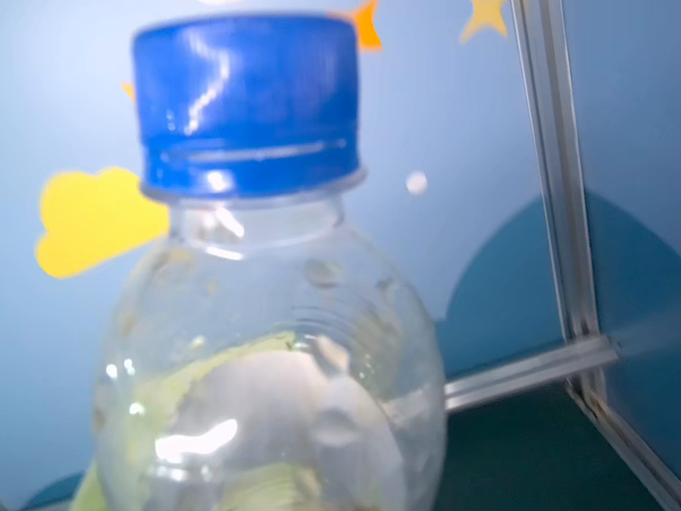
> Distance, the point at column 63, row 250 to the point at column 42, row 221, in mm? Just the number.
47
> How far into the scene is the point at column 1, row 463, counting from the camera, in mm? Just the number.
660
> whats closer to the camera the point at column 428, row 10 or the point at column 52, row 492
point at column 428, row 10
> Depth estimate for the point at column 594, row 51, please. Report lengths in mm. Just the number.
446
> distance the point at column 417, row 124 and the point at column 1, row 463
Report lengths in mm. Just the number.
960
